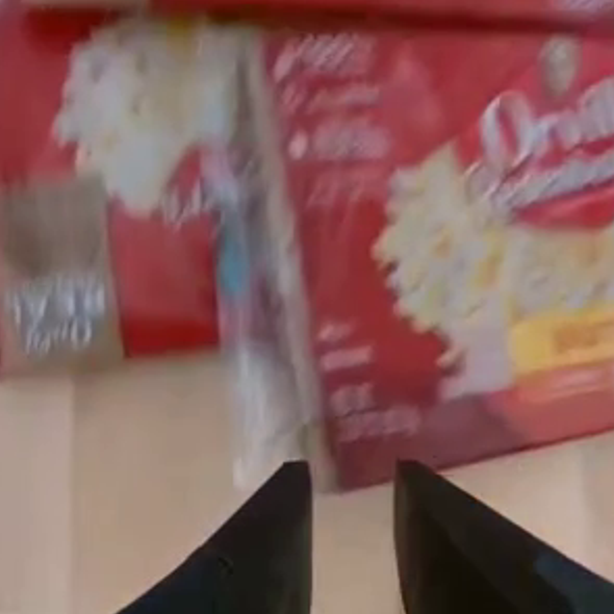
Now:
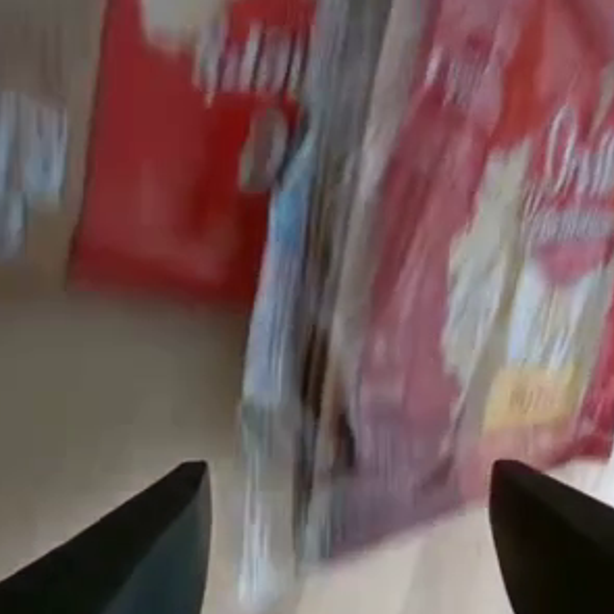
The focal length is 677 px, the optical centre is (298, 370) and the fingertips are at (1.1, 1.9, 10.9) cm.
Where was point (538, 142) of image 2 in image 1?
[465, 140]
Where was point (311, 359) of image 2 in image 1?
[283, 356]
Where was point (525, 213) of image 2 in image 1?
[476, 193]
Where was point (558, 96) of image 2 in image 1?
[482, 96]
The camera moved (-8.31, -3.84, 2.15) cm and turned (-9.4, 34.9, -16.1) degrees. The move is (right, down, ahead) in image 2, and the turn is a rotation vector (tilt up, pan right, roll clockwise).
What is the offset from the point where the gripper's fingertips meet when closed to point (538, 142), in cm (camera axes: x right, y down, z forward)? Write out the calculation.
Same point in image 1: (465, 140)
Lens distortion: small
Without the rotation = (465, 140) rotated by (9.4, -34.9, 16.1) degrees = (122, 3)
Disparity in x = 122 − 538 = -416 px
Pixels from centre = 122 − 298 = -176 px
Depth = (focal length × move right − pixels from centre × move ahead) ÷ disparity = (677 × (-8.31) − (-176) × 2.15) ÷ (-416) = (-5625.87 − (-378.4)) ÷ (-416) = -5247.47 ÷ (-416) = 12.6 cm
Right of the camera = (x − centre x) × depth ÷ focal length = (538 − 298) × 12.6 ÷ 677 = 4.5 cm
Down from the camera = (y − centre y) × depth ÷ focal length = (142 − 370) × 12.6 ÷ 677 = -4.2 cm
Offset = (right, down, depth) − fingertips = (4.5, -4.2, 12.6) − (1.1, 1.9, 10.9) = (3.4, -6.1, 1.7) cm
Between the fingers? no
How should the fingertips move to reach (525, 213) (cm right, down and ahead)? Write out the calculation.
Same point in image 1: (476, 193)
Lens distortion: small
Without the rotation = (476, 193) rotated by (9.4, -34.9, 16.1) degrees = (116, 64)
Disparity in x = 116 − 525 = -409 px
Pixels from centre = 116 − 298 = -182 px
Depth = (focal length × move right − pixels from centre × move ahead) ÷ disparity = (677 × (-8.31) − (-182) × 2.15) ÷ (-409) = (-5625.87 − (-391.3)) ÷ (-409) = -5234.57 ÷ (-409) = 12.8 cm
Right of the camera = (x − centre x) × depth ÷ focal length = (525 − 298) × 12.8 ÷ 677 = 4.3 cm
Down from the camera = (y − centre y) × depth ÷ focal length = (213 − 370) × 12.8 ÷ 677 = -3.0 cm
Offset = (right, down, depth) − fingertips = (4.3, -3.0, 12.8) − (1.1, 1.9, 10.9) = (3.2, -4.9, 1.9) cm
Between the fingers? no
